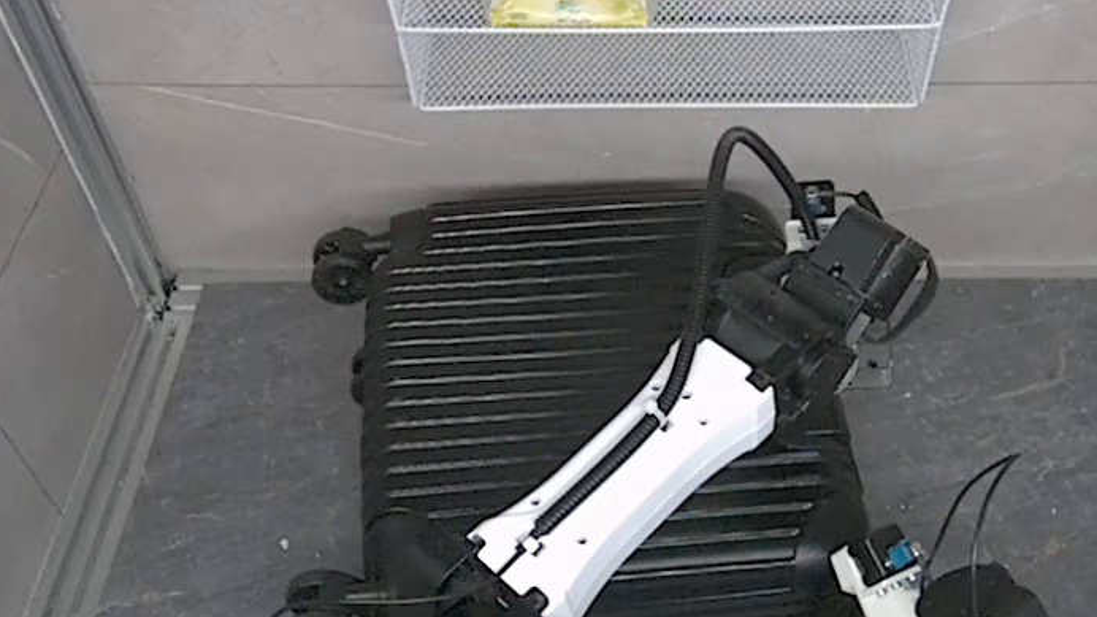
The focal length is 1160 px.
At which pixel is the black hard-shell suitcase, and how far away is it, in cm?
(737, 598), 78.4 cm
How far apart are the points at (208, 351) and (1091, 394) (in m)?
0.89
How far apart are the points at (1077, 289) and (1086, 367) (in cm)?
10.8
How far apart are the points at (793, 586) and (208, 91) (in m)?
0.73
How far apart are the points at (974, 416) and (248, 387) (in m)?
0.71
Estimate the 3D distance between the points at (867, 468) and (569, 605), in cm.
56.2
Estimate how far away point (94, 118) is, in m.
1.09
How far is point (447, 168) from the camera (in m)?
1.15
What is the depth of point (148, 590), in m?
1.00
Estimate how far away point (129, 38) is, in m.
1.05
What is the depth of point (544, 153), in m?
1.15
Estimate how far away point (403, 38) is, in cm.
90.3
